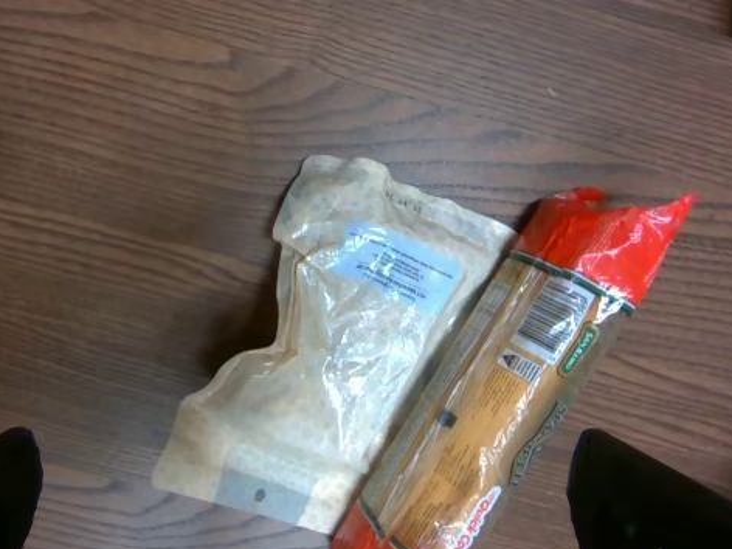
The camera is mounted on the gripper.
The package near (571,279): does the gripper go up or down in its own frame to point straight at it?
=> down
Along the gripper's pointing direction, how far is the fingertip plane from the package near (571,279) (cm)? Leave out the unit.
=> 17.5
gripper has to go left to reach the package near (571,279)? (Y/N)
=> N
